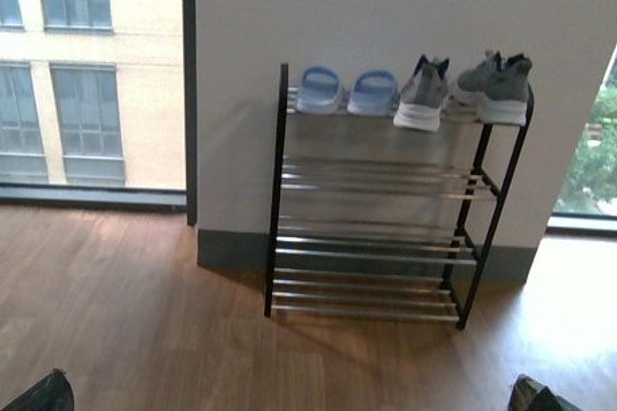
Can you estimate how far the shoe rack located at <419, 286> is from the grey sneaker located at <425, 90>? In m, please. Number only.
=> 0.516
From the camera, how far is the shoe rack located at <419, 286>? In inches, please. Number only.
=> 53.6
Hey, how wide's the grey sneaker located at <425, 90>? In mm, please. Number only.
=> 80
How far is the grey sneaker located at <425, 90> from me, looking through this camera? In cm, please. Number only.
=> 102.9
